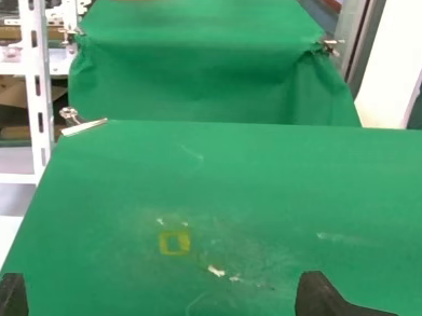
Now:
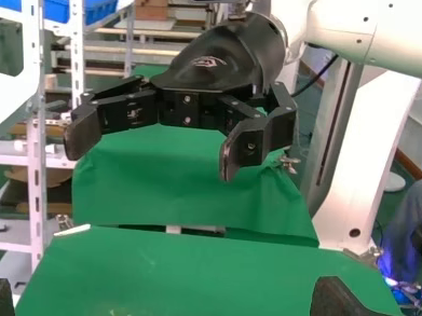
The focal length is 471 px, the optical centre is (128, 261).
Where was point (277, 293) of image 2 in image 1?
[377, 184]
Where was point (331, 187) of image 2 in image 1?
[361, 85]
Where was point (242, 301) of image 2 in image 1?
[333, 196]
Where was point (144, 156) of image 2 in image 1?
[155, 48]
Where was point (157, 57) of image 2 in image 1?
out of view
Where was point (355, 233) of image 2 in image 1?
hidden
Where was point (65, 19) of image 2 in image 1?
out of view
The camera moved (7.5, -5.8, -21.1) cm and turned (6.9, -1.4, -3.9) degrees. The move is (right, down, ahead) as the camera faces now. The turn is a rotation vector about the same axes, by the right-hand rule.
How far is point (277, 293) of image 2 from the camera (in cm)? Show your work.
In image 1: (377, 184)
Lens distortion: small
Without the rotation = (377, 184) rotated by (-6.9, 1.4, 3.9) degrees = (392, 258)
Shift in x = 392 - 277 = 115 px
Pixels from centre = 392 - 128 = 264 px
Depth = (focal length · move right - pixels from centre · move ahead) / shift = (471 · 7.5 - 264 · (-21.1)) / 115 = (3532.5 - (-5570.4)) / 115 = 9102.9 / 115 = 79.2 cm
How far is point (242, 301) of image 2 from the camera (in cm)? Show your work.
In image 1: (333, 196)
Lens distortion: small
Without the rotation = (333, 196) rotated by (-6.9, 1.4, 3.9) degrees = (347, 267)
Shift in x = 347 - 242 = 105 px
Pixels from centre = 347 - 128 = 219 px
Depth = (focal length · move right - pixels from centre · move ahead) / shift = (471 · 7.5 - 219 · (-21.1)) / 105 = (3532.5 - (-4620.9)) / 105 = 8153.4 / 105 = 77.7 cm
